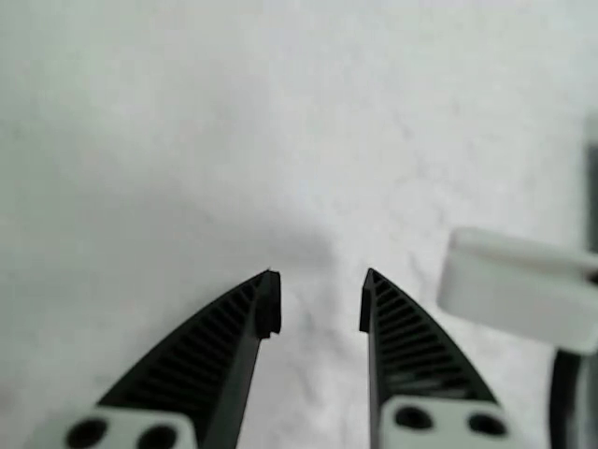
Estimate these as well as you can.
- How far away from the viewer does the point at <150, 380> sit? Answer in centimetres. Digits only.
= 8.5
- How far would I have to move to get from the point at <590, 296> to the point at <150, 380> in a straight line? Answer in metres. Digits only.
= 0.140
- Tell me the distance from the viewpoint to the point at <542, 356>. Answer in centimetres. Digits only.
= 15.9
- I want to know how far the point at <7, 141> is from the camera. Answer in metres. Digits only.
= 0.141
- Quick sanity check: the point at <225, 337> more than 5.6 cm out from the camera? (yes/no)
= yes
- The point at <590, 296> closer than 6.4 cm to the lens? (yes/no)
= no
